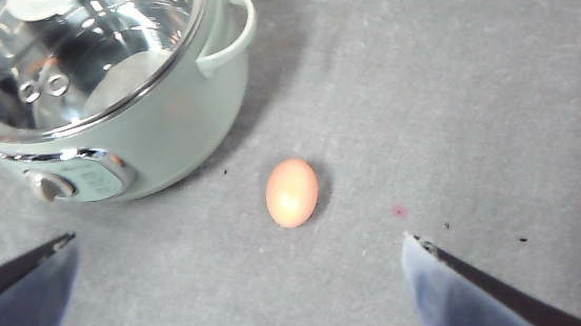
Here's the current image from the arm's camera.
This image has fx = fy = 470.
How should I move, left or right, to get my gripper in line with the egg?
right
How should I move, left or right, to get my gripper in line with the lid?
left
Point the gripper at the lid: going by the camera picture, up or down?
up
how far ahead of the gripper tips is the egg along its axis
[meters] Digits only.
0.226
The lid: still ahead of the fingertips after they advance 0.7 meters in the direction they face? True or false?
False.
